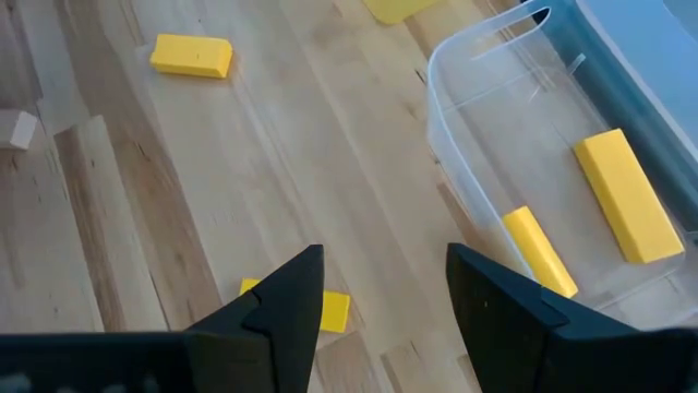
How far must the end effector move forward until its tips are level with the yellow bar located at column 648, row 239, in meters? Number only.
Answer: 0.110
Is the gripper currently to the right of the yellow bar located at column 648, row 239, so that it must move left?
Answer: no
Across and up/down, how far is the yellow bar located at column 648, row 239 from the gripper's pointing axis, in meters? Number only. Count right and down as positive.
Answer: (0.181, 0.050)
